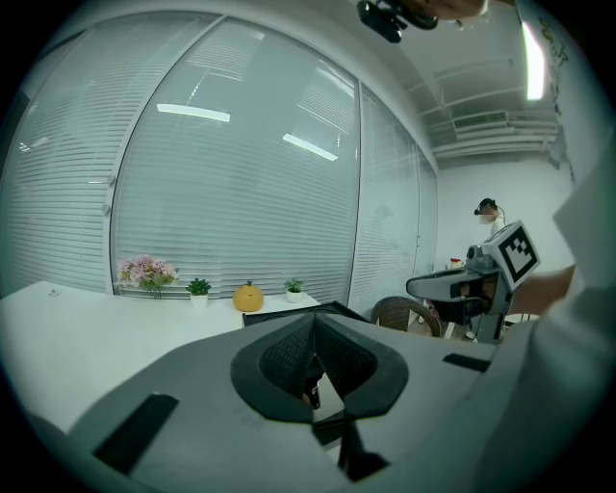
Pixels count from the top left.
Checking: how far is pixel 235,308 from pixel 346,360 in millimetres? 449 millimeters
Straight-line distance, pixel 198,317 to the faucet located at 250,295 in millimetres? faucet not visible
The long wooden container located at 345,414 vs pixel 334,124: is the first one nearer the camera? no long wooden container visible
